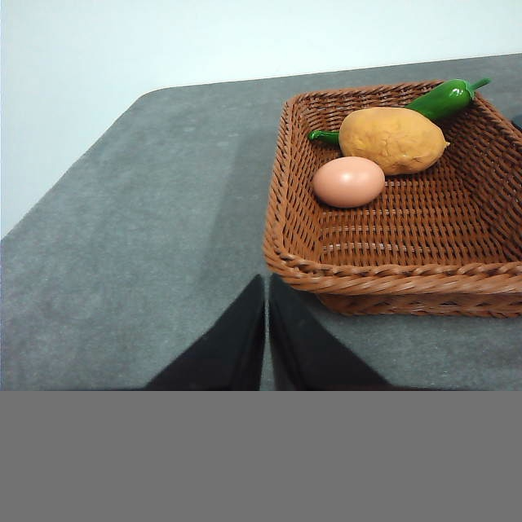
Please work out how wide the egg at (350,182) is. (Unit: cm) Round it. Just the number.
6
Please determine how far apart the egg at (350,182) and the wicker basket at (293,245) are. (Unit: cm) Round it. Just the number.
9
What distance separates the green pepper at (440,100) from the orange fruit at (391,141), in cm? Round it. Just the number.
9
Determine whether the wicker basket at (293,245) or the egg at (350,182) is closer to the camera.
wicker basket
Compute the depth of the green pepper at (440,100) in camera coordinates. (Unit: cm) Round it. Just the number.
36
